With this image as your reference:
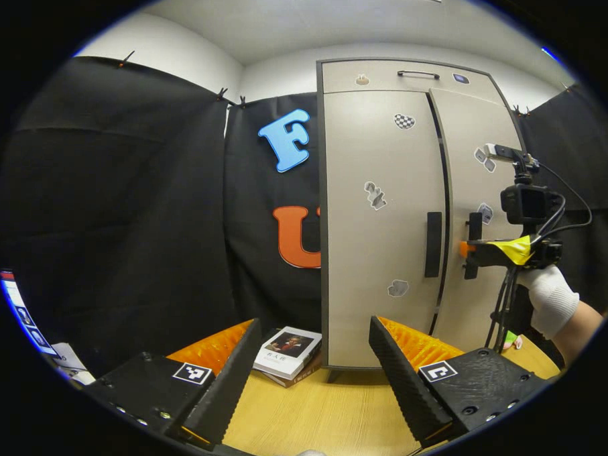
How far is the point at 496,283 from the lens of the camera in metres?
0.33

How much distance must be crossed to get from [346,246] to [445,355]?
13.98 inches

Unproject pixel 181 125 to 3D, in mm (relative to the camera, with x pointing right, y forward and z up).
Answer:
(-508, 682, 471)

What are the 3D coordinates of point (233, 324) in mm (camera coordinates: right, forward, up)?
(-349, 907, -530)

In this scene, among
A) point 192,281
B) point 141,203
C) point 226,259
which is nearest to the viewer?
point 141,203

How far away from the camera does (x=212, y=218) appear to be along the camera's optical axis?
865 millimetres

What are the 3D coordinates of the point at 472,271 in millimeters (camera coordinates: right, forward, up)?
(326, 315, -96)

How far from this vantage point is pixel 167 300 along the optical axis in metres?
0.64

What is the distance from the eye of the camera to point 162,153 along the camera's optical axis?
0.63 metres

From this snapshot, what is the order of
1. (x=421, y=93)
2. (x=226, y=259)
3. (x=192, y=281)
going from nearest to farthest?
(x=421, y=93) < (x=192, y=281) < (x=226, y=259)

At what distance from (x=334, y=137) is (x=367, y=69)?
257mm

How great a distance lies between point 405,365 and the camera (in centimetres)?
7.4

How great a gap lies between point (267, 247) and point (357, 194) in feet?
2.12

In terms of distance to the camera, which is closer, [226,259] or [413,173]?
[413,173]

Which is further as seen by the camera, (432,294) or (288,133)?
(288,133)

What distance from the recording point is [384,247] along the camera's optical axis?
0.41m

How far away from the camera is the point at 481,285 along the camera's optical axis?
0.35 meters

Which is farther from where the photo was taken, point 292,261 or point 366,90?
point 292,261

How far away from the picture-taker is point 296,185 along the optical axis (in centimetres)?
95.6

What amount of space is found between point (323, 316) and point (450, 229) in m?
0.36

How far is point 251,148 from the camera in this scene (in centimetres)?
96.5

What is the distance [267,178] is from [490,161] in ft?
2.90

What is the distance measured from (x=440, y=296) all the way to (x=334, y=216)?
1.015ft
